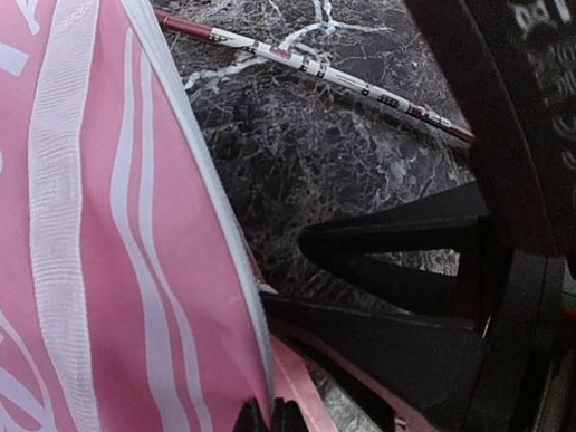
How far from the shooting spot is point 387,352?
82mm

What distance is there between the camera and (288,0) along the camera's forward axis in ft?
0.62

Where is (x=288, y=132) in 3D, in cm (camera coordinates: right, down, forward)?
(0.0, -3.8, 17.0)

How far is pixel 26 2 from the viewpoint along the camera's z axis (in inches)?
4.62

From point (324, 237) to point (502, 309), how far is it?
7.2 cm

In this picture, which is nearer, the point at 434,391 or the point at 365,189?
the point at 434,391

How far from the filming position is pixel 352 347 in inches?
3.48

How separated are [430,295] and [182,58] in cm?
14.5

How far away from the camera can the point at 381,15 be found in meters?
0.22

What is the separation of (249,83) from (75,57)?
82 millimetres

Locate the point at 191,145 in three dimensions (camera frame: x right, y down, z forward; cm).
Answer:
(-2.4, -1.8, 9.4)

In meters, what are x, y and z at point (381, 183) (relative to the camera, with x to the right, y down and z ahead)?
(0.045, -0.016, 0.183)

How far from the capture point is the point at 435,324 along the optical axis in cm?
8.0

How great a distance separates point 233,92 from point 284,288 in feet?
0.29

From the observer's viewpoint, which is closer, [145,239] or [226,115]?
[145,239]

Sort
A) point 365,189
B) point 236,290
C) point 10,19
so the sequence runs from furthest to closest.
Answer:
point 365,189
point 10,19
point 236,290

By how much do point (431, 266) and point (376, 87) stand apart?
0.307ft

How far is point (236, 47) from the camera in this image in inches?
6.71

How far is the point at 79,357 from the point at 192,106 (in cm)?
10.9

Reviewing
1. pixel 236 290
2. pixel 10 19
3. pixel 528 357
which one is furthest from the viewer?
pixel 10 19

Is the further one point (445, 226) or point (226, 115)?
point (226, 115)

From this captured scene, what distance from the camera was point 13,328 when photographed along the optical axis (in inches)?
4.08

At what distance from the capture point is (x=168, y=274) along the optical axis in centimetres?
9.2
